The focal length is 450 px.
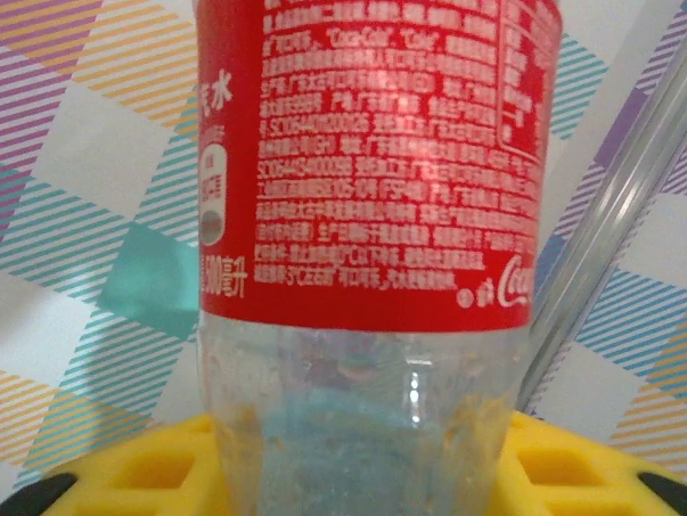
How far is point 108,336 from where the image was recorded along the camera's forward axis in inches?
16.41

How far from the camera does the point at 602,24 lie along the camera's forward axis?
0.445 metres

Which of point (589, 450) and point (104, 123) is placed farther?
point (104, 123)

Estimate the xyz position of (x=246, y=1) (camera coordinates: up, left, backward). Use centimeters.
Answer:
(3.2, 1.2, -5.5)

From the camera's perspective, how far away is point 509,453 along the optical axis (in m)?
0.069

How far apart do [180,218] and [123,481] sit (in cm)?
36.7

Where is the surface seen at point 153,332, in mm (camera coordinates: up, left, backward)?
(-70, 180, -424)

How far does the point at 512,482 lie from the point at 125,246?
40.8 cm

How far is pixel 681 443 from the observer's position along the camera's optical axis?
0.344 meters

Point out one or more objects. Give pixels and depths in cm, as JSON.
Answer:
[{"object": "red-labelled bottle", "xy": [369, 154], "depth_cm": 4.8}]

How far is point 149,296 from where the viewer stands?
41.6 centimetres

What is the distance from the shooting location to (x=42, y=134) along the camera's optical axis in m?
0.370

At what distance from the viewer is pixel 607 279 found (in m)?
0.466

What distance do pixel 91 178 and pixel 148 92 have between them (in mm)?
88

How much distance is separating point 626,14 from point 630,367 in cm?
35.2

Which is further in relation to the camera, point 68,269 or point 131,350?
point 131,350

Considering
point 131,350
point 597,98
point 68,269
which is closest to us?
point 68,269

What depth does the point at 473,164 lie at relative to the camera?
0.052 meters
